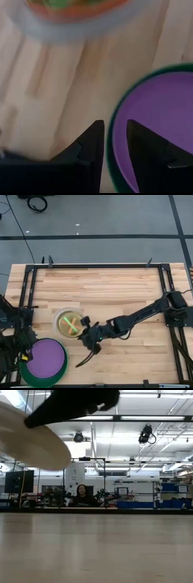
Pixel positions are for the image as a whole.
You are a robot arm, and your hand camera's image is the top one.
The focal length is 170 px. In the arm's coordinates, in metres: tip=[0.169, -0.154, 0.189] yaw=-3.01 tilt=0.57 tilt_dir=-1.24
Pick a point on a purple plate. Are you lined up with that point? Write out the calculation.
Purple plate: pixel (192, 123)
Where the gripper would land: (122, 132)
Error right in the image ≈ 0.102 m
Error up in the image ≈ 0.013 m
Image right, in the arm's axes = (cos(yaw), sin(yaw)) = (cos(-3.01), sin(-3.01)) = (-0.991, -0.131)
Image up, in the arm's axes = (-sin(yaw), cos(yaw)) = (0.131, -0.991)
Move = error right × image right + error up × image up = 0.102 × (-0.991, -0.131) + 0.013 × (0.131, -0.991) = (-0.099, -0.026) m
New position = tip + move = (0.169, -0.154) + (-0.099, -0.026) = (0.070, -0.180) m
Length of the move = √((-0.099)² + (-0.026)²) = 0.102 m
Lined up (within 0.02 m)? 0.102 ≥ 0.02, so no
